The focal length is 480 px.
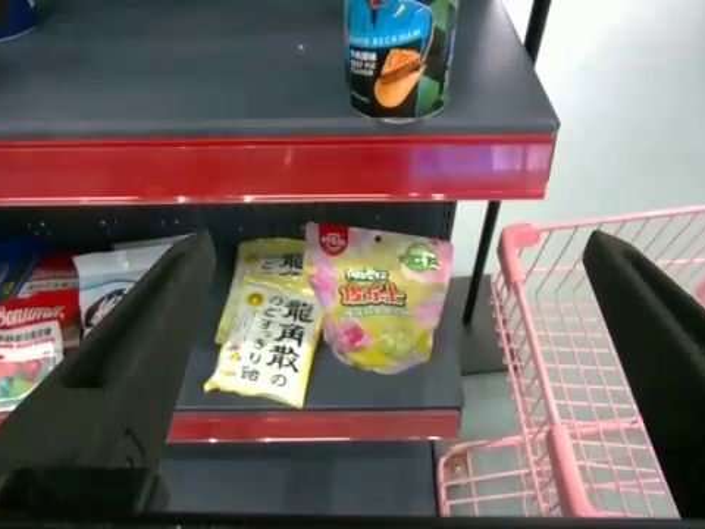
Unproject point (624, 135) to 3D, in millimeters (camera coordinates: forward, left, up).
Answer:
(1912, -1093, 516)

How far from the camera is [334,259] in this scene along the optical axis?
55.6 cm

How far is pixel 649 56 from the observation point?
2228 mm

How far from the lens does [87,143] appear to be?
289 millimetres

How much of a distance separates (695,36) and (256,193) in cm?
289.3

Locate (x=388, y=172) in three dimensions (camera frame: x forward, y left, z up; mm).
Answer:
(291, -22, 55)

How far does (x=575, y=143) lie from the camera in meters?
1.87

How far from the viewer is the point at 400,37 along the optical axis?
244mm

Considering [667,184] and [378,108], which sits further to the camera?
[667,184]

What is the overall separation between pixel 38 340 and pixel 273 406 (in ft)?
1.09

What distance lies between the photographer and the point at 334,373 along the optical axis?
0.64 m

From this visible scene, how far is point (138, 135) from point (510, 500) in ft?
3.38

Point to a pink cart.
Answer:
[566, 465]

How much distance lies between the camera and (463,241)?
1452 millimetres

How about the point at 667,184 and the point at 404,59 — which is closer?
the point at 404,59

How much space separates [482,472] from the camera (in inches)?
41.34

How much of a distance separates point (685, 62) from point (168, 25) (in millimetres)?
2598

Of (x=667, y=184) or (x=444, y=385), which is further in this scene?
(x=667, y=184)
